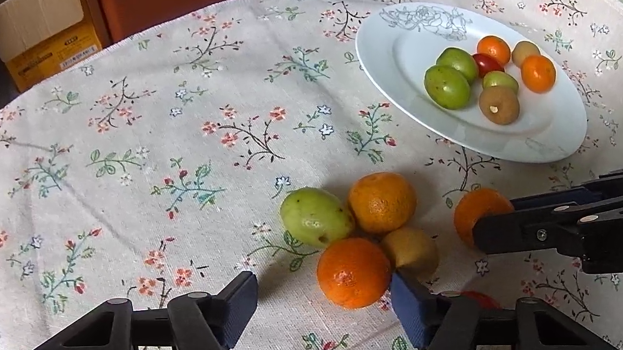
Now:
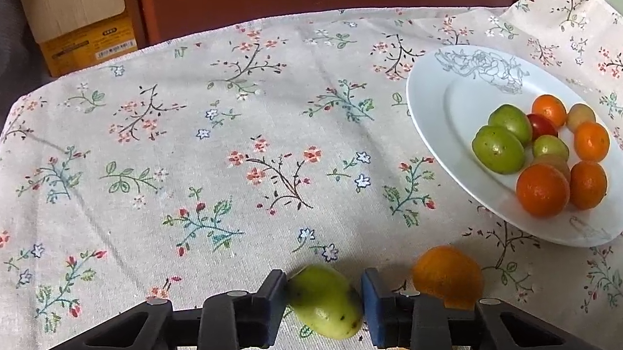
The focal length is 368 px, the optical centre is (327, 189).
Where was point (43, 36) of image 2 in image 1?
[9, 54]
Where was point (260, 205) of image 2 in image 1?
[237, 164]
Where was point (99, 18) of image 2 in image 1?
[61, 28]
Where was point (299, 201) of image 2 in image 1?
[271, 154]
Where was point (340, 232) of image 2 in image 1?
[313, 175]
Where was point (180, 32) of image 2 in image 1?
[140, 27]
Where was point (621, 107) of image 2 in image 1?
[567, 42]
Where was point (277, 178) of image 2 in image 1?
[249, 139]
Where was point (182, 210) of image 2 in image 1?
[167, 180]
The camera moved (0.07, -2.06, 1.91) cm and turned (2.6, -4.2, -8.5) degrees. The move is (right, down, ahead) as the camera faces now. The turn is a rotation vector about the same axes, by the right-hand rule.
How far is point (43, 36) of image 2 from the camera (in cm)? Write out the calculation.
In image 1: (9, 54)
Lens distortion: too large to triangulate
Depth ≈ 29.2 cm
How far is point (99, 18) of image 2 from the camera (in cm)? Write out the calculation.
In image 1: (61, 28)
Lens distortion: too large to triangulate
Depth ≈ 31.6 cm
